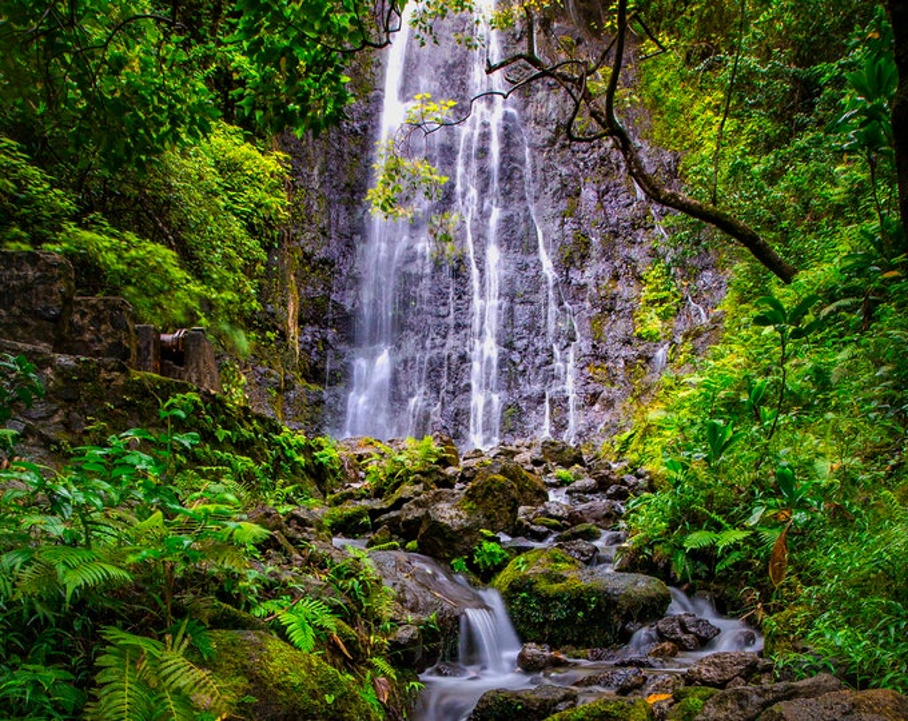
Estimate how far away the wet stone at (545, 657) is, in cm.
430.9
